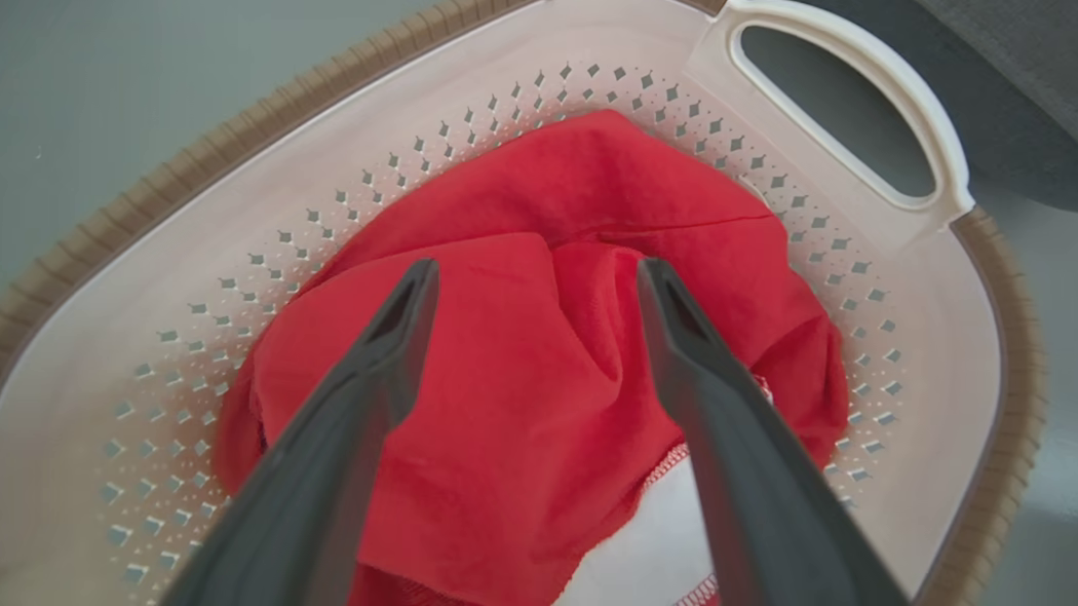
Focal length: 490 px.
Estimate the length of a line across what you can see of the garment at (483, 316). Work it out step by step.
Actual size ≈ 15.8 cm
Opposite edges: (418, 188), (598, 541)
Size in the image = sqrt((598 - 418)^2 + (541 - 188)^2) = 396 px
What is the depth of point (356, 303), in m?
0.18
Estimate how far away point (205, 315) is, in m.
0.17
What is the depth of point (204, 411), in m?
0.19
